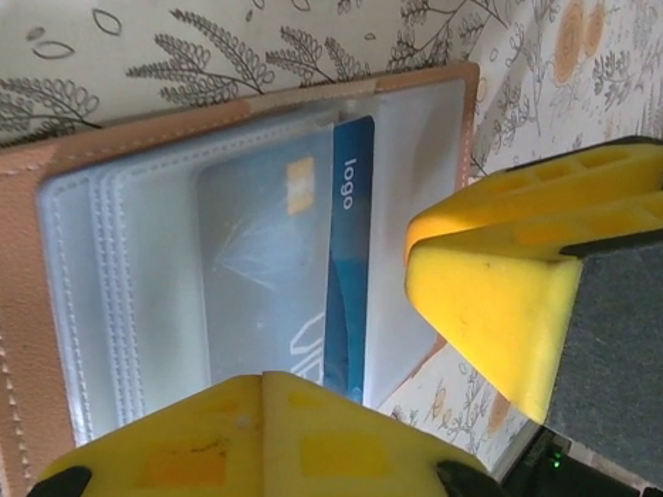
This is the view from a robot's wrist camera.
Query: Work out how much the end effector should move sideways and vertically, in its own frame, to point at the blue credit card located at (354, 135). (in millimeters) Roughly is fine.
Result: The sideways and vertical offset from the gripper's axis to the blue credit card located at (354, 135) is 23 mm right and 26 mm up.
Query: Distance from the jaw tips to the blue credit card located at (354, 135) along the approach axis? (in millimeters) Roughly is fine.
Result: Still 61 mm.
